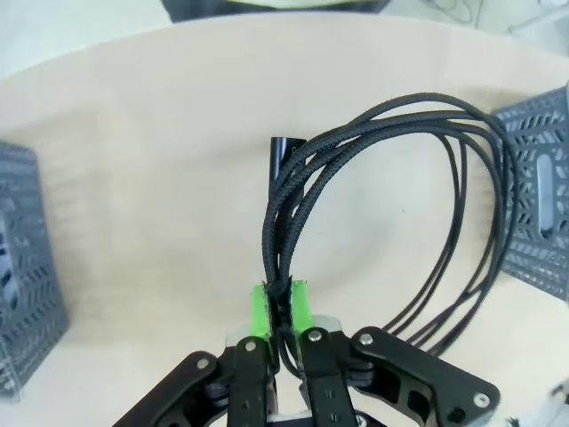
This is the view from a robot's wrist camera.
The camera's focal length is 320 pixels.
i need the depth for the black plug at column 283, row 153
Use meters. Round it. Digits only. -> 0.14
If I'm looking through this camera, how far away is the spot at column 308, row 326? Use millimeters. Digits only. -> 113
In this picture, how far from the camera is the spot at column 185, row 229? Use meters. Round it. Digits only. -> 0.28
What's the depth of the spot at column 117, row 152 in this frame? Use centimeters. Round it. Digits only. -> 26
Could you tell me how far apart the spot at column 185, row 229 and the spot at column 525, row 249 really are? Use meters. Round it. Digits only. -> 0.35
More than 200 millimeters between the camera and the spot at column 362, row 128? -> No.
